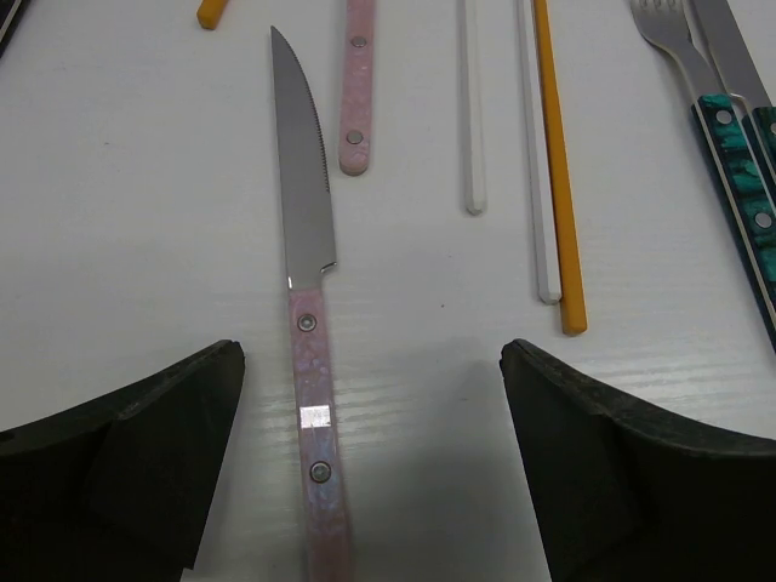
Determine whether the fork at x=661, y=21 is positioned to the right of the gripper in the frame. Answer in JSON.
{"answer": true}

